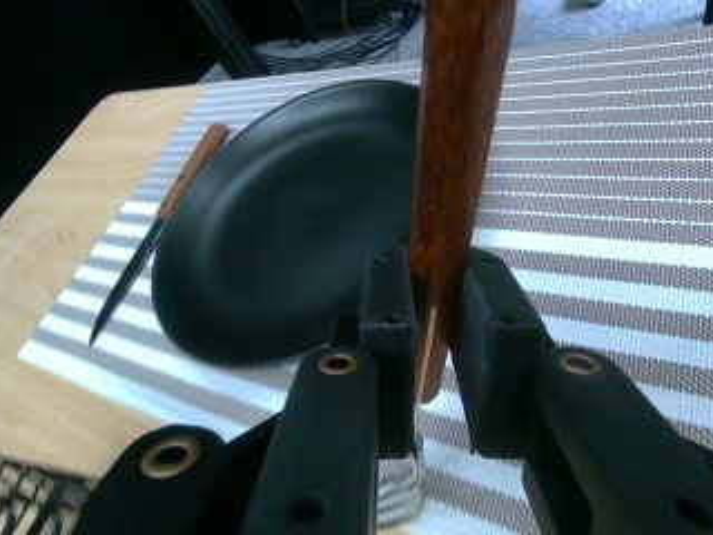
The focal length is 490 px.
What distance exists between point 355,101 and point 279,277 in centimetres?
13.6

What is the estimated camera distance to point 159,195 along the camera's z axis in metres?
0.426

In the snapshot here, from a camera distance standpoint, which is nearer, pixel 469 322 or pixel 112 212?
pixel 469 322

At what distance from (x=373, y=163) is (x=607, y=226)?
14.5 centimetres

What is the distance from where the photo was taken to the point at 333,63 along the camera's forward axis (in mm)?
1549

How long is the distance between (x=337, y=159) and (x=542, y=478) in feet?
0.918

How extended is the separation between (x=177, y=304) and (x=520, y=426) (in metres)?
0.259

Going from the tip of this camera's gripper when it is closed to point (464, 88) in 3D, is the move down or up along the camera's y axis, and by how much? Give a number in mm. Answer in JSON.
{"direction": "up", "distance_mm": 31}

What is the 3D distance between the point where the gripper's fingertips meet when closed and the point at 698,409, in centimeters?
13.6

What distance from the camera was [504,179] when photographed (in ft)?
0.884

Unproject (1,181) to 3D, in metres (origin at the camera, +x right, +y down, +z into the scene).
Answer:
(-0.771, -0.187, 1.090)

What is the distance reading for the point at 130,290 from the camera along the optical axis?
368mm

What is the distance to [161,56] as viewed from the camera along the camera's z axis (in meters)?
1.378

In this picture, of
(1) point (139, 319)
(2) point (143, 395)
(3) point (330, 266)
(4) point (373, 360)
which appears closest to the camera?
(4) point (373, 360)

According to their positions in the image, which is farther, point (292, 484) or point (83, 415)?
point (83, 415)

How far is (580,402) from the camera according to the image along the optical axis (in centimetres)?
6.0

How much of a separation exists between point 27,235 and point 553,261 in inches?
19.59

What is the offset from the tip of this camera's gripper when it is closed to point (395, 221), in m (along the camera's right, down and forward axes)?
(0.008, -0.032, 0.164)

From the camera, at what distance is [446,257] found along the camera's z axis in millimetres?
87

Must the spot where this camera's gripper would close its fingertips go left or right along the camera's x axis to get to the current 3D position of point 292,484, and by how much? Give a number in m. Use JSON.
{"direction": "left", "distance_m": 0.022}

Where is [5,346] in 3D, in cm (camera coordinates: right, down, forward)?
(-28.1, 6.4, 40.2)

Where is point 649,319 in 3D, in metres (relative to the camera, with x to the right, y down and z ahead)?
(0.123, 0.022, 0.196)

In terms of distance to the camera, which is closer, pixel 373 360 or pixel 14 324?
pixel 373 360

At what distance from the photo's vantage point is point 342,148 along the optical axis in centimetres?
32.9

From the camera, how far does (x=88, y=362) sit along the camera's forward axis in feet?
1.132

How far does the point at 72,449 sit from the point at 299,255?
0.185m

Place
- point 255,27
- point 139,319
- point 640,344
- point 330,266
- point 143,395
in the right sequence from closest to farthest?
1. point 640,344
2. point 330,266
3. point 143,395
4. point 139,319
5. point 255,27
